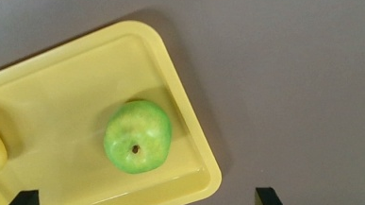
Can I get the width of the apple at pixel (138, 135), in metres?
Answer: 0.075 m.
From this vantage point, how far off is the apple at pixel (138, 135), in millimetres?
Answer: 396 mm.
